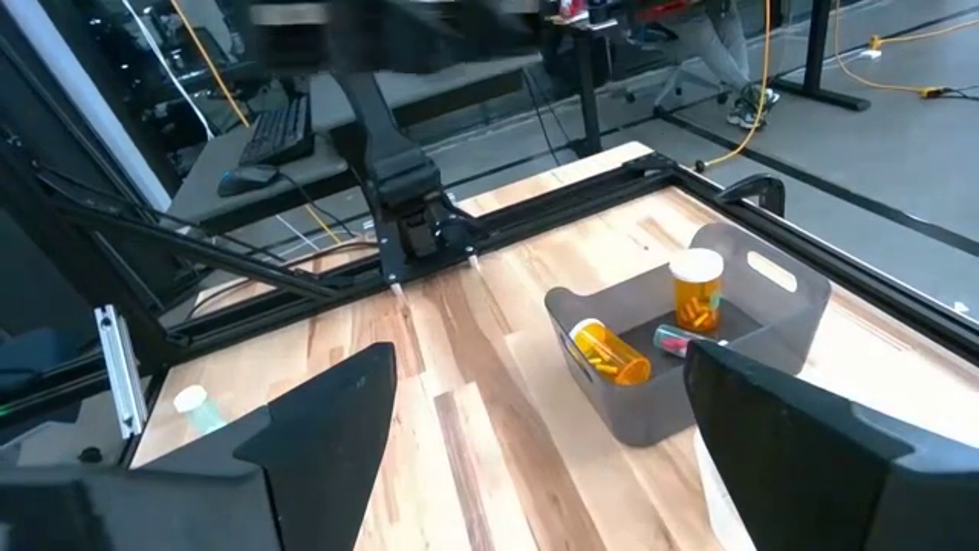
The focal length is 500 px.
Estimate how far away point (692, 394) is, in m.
0.102
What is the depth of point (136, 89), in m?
3.058
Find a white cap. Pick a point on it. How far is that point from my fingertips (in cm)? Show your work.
Where the fingertips would meet: at (548, 359), depth ≈ 10.9 cm
White cap: at (698, 262), depth ≈ 45.1 cm
Forward = object depth − fingertip depth = 45.1 − 10.9 = 34.2 cm
Right of the fingertips ≈ 17.0 cm
Down from the fingertips ≈ -3.0 cm
Straight-line distance = √(forward² + right² + down²) = √(34.2² + 17.0² + (-3.0)²) = 38.3 cm
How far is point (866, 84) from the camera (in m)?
2.920
